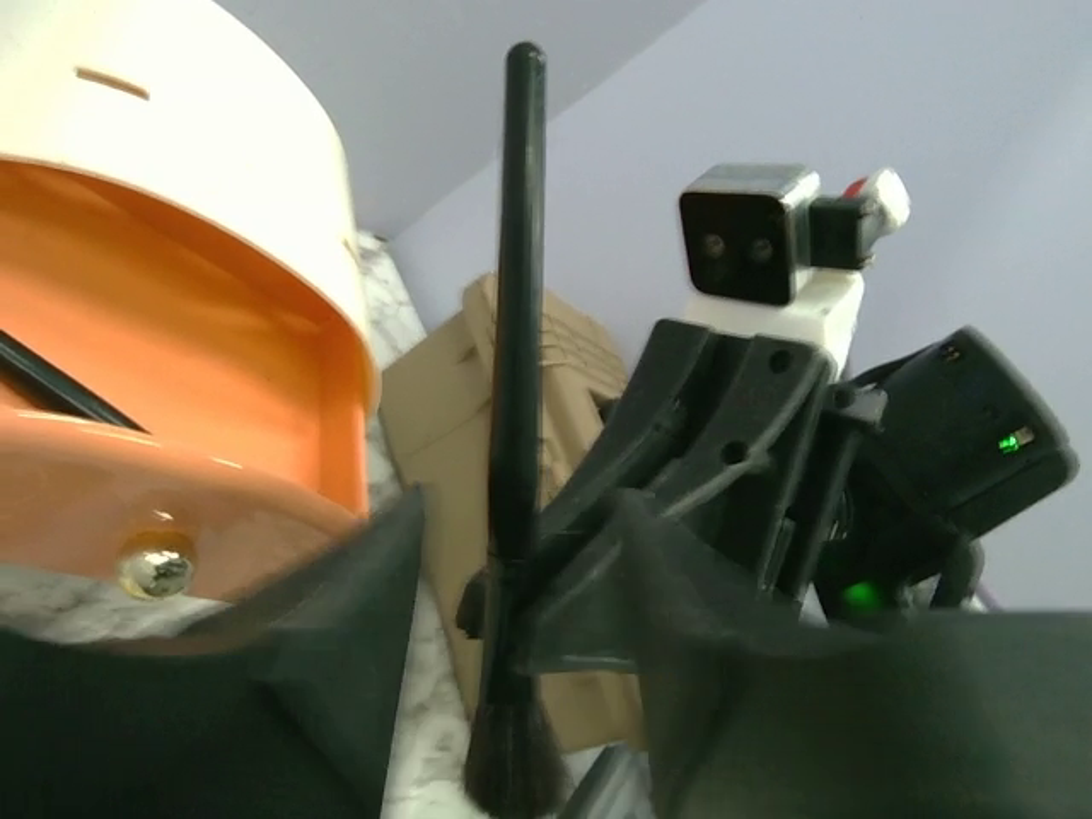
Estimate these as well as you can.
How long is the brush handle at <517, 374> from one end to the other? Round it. I'd put the brush handle at <517, 374> at 11 cm.
